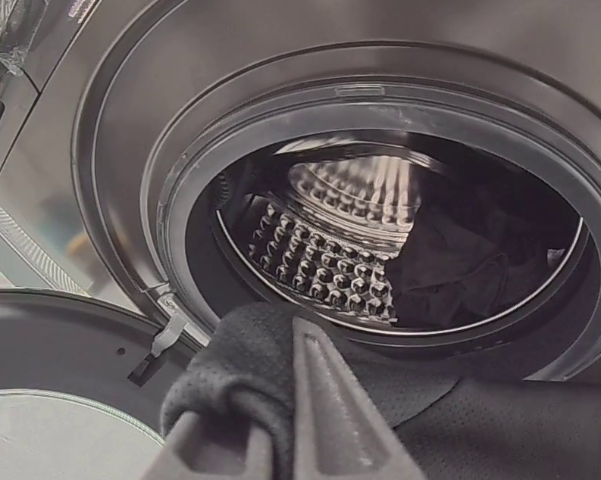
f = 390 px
**quick q: the spot at (6, 239) farther from cam than the spot at (365, 68)? Return a boolean.**
True

**Which has more distance from the camera: the spot at (76, 121) or the spot at (487, 347)?**
The spot at (487, 347).

**how much further back is the spot at (420, 254) compared to the spot at (36, 400)
Answer in inches.**
Approximately 4.0 in.

**Estimate the distance from the camera to the spot at (474, 202). Answer in inches.**
Approximately 15.8 in.

**Roughly how far is the spot at (36, 400) from the spot at (487, 347) in the actual scene? Answer in inches.**
Approximately 15.9 in.

**How far would I have to move to get from the spot at (365, 68) to the spot at (6, 239) in a straight line? Answer in inches.**
Approximately 101.5 in.

